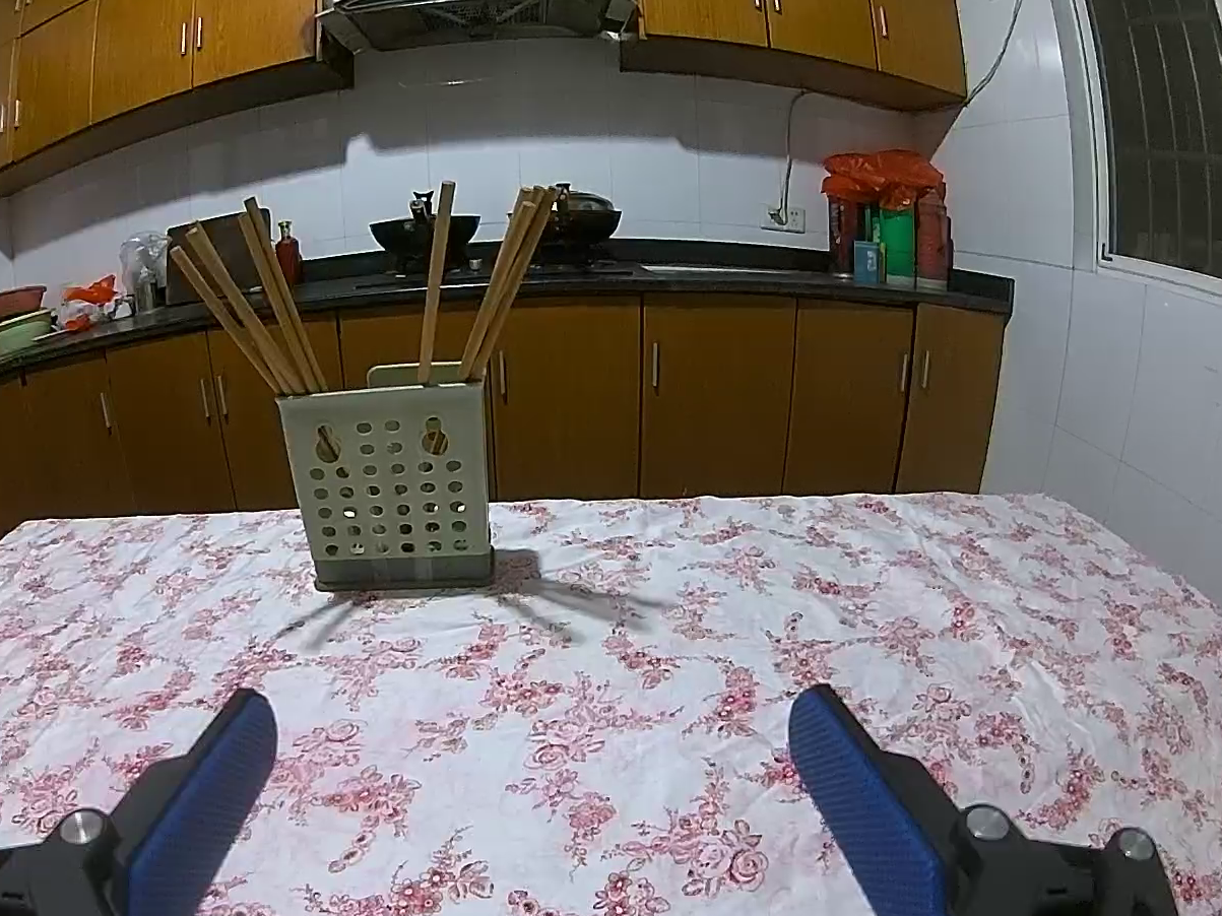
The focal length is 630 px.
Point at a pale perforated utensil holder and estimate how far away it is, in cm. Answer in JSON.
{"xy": [388, 462], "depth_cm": 38.6}
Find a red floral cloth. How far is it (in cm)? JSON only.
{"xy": [535, 893], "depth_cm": 21.2}
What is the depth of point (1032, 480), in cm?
138.6
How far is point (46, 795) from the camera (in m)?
0.23
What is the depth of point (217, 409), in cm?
152.6
